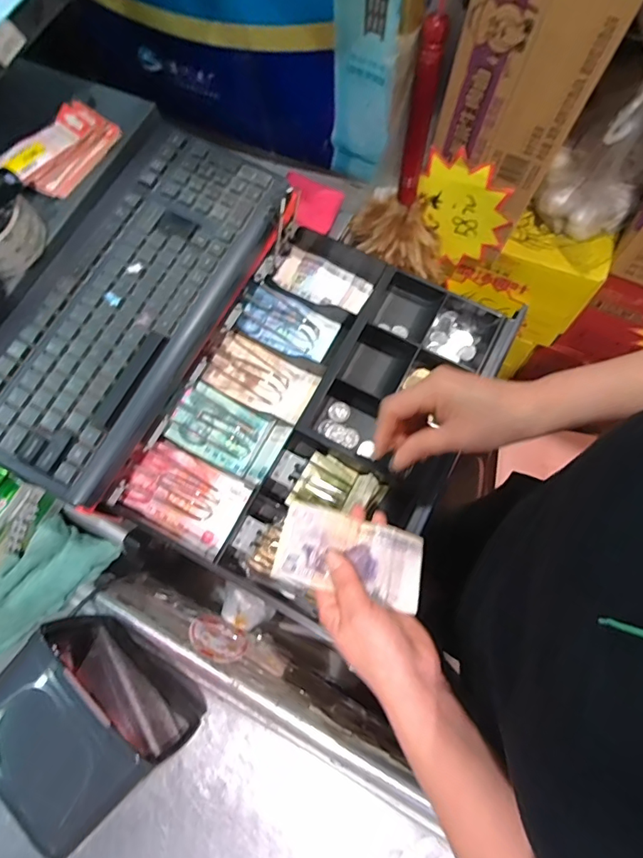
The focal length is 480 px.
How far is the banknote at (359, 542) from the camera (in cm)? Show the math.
Edges: (278, 541), (421, 577)
Actual span ≈ 12.1 cm
Span in the image = √((421 − 278)² + (577 − 541)²) = 147 px
Distance = focal length × actual span ÷ span in the image = 480 × 12.1 ÷ 147 = 39.5 cm
